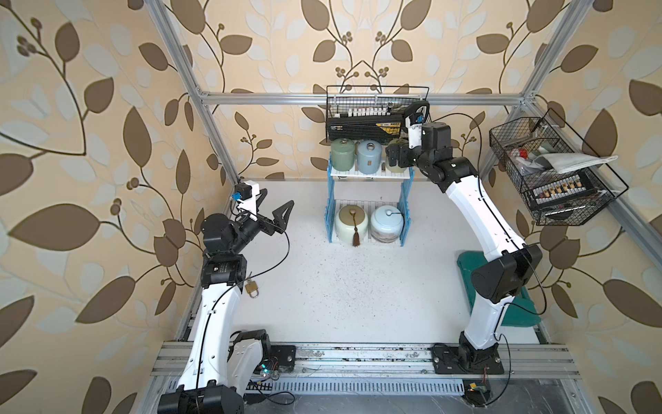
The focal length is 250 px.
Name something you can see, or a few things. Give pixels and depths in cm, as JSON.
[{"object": "aluminium frame rail", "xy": [199, 100], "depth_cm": 93.2}, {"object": "pale blue round jar", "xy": [386, 222], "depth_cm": 91.7}, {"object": "cream jar with tassel", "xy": [351, 220], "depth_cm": 92.8}]
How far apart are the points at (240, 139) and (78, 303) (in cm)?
75.0
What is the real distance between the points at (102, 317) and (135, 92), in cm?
57.1
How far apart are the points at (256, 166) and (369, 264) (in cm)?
70.3
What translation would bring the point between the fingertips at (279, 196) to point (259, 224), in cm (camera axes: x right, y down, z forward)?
-3.2, 7.3, -6.9
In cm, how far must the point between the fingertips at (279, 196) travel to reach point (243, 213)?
13.2
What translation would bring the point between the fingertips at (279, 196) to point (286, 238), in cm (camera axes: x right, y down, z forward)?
4.6, 10.1, -12.6
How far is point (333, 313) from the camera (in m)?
0.85
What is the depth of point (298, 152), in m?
1.14
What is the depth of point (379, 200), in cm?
113.9
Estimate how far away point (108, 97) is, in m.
0.60
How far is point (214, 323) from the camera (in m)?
0.46
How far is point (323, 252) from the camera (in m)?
0.99
